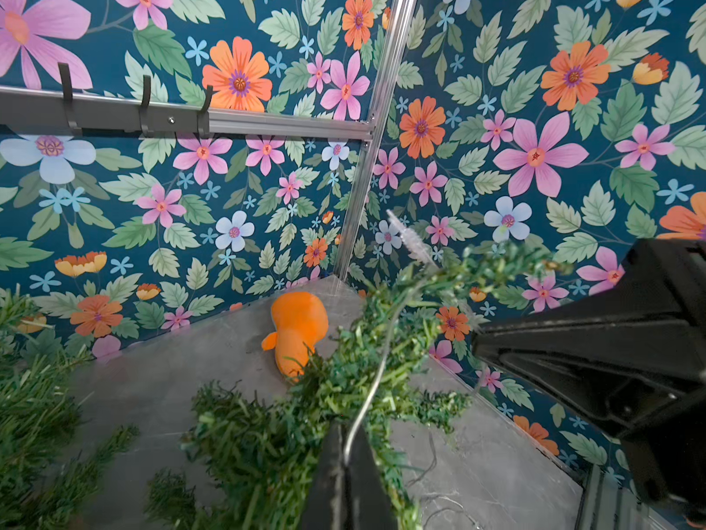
Q1. Give me the depth of the table located at x=148, y=389.
A1. 50.1 centimetres

Q2. Need to know if the spot at pixel x=119, y=73 is further from the camera than the spot at pixel x=361, y=282. Reply YES or NO.
A2. NO

Q3. Can you measure the spot at pixel x=361, y=282 to the spot at pixel x=687, y=216?
A3. 68.6 centimetres

Q4. Compare the spot at pixel x=42, y=190 with the spot at pixel x=625, y=353: which one is closer to the camera?
A4. the spot at pixel x=625, y=353

